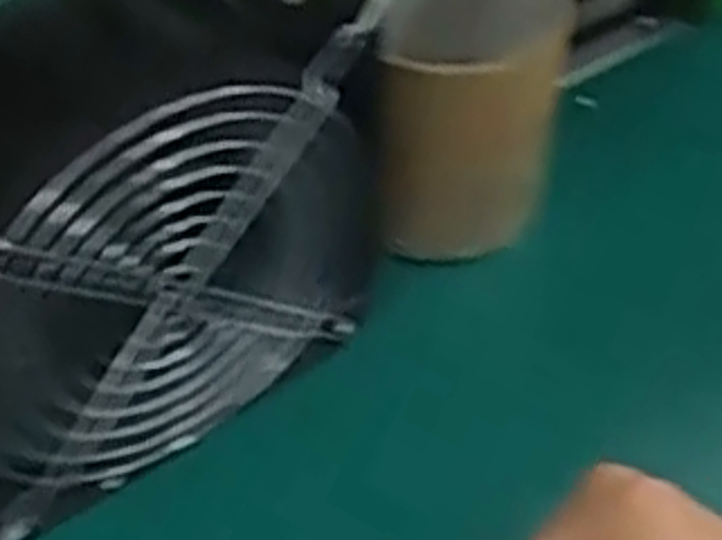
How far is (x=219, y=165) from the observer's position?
361 mm

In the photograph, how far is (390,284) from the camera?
46.9 centimetres

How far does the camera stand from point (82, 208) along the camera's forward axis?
36.3 cm

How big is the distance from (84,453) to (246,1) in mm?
139

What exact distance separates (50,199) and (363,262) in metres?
0.125

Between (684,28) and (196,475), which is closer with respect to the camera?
(196,475)

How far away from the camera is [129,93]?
0.348m

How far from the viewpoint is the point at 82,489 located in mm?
404

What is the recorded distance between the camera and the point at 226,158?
36.1 cm

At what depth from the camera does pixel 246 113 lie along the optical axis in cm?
35.4

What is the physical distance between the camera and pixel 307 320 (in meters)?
0.426

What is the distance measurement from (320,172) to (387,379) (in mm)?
112

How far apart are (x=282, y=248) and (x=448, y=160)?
3.53 inches

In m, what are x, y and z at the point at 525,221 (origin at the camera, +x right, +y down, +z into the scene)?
(0.063, -0.019, 0.510)

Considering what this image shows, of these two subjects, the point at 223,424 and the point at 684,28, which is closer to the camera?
the point at 223,424

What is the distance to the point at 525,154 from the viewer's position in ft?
1.615

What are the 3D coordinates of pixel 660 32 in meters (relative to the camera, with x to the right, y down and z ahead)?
(0.131, -0.104, 0.580)

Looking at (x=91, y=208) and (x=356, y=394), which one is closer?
(x=91, y=208)

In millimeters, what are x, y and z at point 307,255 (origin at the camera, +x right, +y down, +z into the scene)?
(-17, -5, 410)

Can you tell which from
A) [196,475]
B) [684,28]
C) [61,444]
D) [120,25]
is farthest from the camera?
[684,28]

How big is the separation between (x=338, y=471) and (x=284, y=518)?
28 millimetres

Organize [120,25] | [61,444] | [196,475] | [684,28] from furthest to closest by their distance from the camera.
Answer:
[684,28], [196,475], [61,444], [120,25]
